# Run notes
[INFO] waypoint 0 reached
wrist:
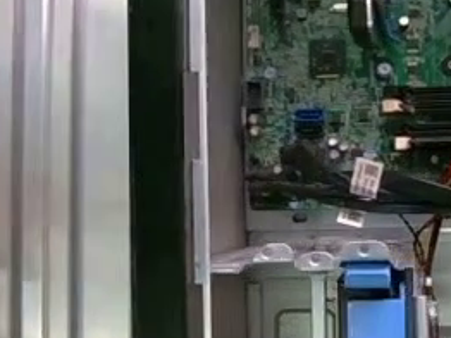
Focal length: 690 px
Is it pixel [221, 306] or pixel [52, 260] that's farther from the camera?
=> pixel [52, 260]
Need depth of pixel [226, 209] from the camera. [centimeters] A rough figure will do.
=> 36
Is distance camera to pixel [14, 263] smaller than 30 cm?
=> No.
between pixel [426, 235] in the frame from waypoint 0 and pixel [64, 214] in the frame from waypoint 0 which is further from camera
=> pixel [64, 214] in the frame from waypoint 0
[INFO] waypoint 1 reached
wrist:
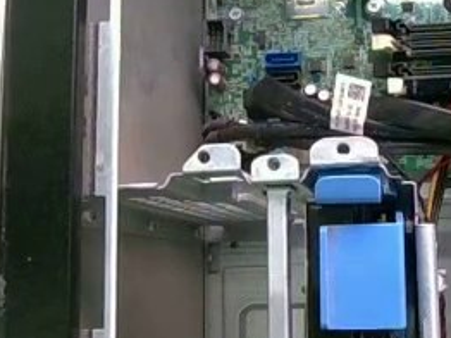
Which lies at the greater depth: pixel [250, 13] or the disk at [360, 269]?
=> pixel [250, 13]
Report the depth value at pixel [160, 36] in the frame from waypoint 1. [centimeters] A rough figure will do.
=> 27
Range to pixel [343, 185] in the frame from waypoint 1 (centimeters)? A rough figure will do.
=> 17
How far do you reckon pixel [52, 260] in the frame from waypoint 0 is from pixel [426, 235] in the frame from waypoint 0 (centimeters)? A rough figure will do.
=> 24
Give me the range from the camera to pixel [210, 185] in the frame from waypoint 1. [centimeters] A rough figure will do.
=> 19
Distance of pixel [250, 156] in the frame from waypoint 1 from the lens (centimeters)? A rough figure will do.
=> 31
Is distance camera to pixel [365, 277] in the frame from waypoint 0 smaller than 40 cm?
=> Yes.
